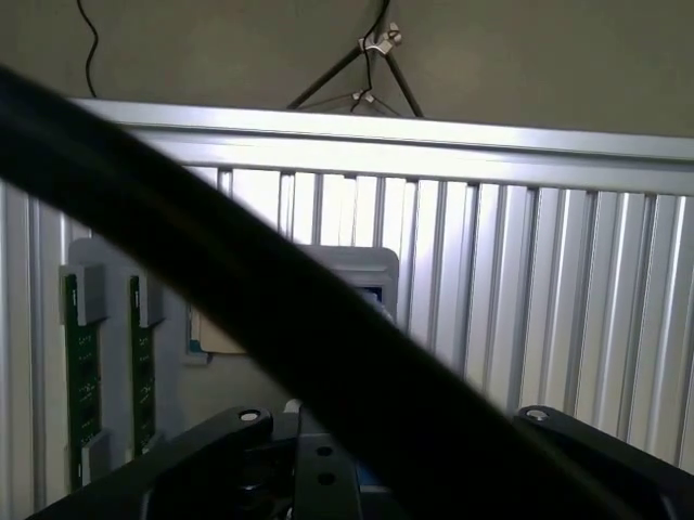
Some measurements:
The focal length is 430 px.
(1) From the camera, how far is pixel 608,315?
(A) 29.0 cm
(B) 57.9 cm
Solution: A
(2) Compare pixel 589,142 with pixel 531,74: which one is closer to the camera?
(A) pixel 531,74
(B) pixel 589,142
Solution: B
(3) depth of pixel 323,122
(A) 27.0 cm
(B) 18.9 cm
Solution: A
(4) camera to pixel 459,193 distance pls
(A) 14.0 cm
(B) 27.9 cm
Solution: B
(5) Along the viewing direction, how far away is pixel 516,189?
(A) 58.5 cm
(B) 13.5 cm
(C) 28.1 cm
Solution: C
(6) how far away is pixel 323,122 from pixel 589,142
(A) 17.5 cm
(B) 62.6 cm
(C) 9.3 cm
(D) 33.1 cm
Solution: A
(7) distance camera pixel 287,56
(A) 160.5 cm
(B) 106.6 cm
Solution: B
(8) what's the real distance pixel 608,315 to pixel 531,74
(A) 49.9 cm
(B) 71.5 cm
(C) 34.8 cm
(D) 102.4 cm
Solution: D
